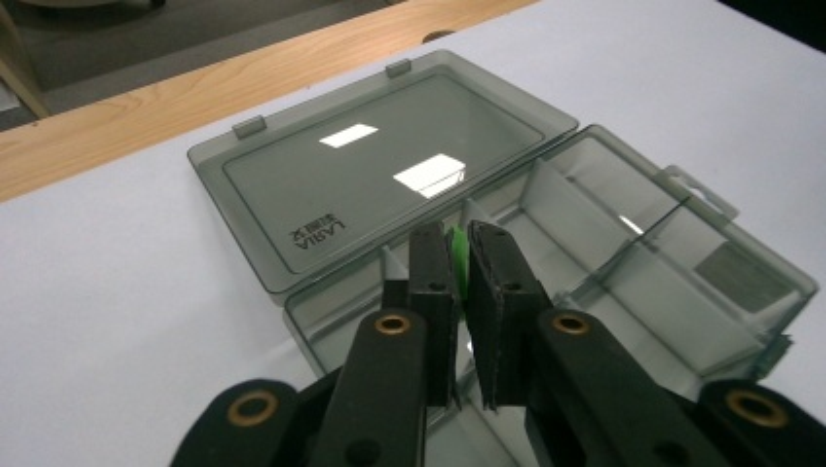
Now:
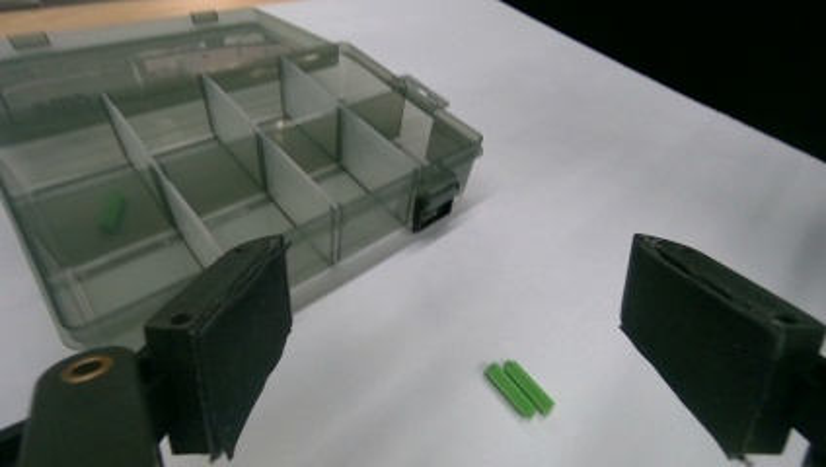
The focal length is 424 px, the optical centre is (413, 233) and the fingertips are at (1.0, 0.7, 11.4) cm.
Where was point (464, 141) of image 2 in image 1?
[785, 281]
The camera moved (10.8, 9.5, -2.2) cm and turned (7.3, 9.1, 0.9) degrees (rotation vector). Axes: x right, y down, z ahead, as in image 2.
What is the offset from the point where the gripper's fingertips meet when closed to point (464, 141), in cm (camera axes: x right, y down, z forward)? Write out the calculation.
Same point in image 1: (785, 281)
Lens distortion: small
Corrected for the turn = (785, 281) rotated by (-7.3, -9.1, -0.9) degrees = (687, 323)
Disparity in x = 687 - 464 = 223 px
Pixels from centre = 687 - 413 = 274 px
Depth = (focal length × move right - pixels from centre × move ahead) / disparity = (424 × 10.8 - 274 × (-2.2)) / 223 = (4579.2 - (-602.8)) / 223 = 5182 / 223 = 23.2 cm
Right of the camera = (x - centre x) × depth / focal length = (464 - 413) × 23.2 / 424 = 2.8 cm
Down from the camera = (y - centre y) × depth / focal length = (141 - 233) × 23.2 / 424 = -5.0 cm
From the fingertips = (right, down, depth) - fingertips = (2.8, -5.0, 23.2) - (1.0, 0.7, 11.4) = (1.8, -5.7, 11.8) cm
If I closed now, would that point be between the fingertips? no
